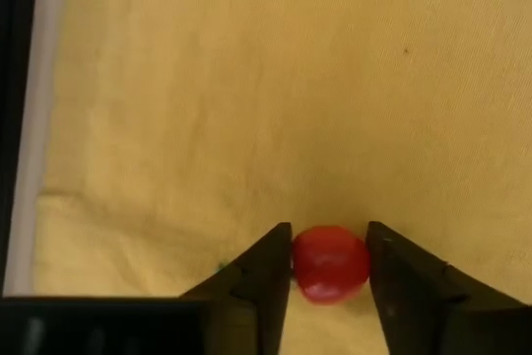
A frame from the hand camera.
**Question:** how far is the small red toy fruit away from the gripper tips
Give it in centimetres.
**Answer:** 1.4 cm

